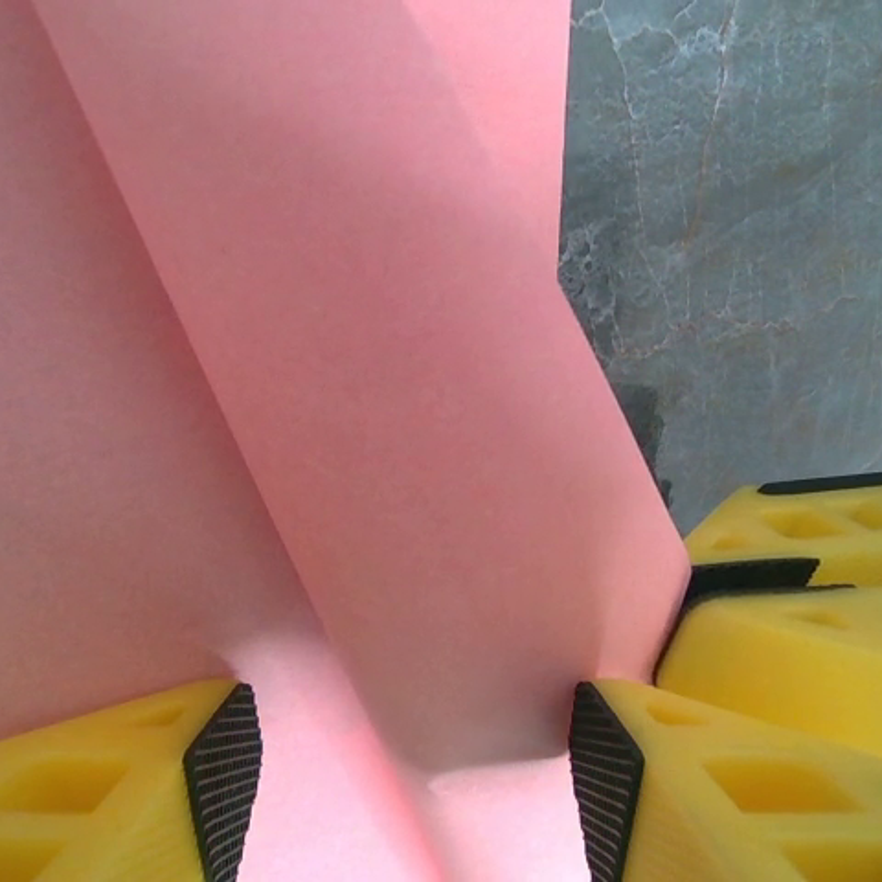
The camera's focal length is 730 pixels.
Operator: Tell me the distance from the viewpoint to the pink sheet at (54, 546). Reply in plain English.
Robot: Maybe 74 millimeters.
Operator: The gripper should point straight at the pink sheet at (54, 546). How far must it move in each in-plane direction? Reply in plain English.
Robot: Shift it 37 millimeters left and 30 millimeters up.
